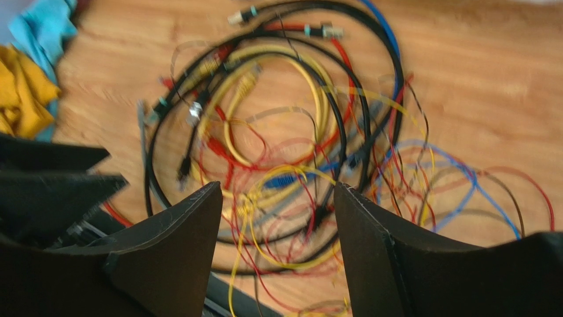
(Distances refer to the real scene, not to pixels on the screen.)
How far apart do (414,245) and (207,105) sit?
0.34 meters

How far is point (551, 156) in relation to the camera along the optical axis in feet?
0.81

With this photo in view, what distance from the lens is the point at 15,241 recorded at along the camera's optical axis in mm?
194

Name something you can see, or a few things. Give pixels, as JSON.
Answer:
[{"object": "cables", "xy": [297, 119]}]

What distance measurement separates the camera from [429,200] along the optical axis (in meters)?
0.27

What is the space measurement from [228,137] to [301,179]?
0.348 ft

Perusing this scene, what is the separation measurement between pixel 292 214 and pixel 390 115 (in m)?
0.15

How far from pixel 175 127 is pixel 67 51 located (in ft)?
0.96

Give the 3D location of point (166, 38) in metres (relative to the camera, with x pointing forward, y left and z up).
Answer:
(0.422, 0.167, 0.178)

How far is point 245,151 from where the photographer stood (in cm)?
34.8

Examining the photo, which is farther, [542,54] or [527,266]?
[542,54]

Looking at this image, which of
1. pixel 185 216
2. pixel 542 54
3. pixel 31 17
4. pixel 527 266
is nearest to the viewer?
pixel 527 266

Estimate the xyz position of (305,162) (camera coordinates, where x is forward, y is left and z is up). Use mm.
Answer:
(314, -30, -5)

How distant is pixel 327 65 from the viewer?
12.92 inches

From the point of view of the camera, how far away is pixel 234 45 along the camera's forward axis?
35.9 cm

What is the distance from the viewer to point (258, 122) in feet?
1.14

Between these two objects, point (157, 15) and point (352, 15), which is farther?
point (157, 15)

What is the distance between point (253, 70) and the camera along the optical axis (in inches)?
14.09
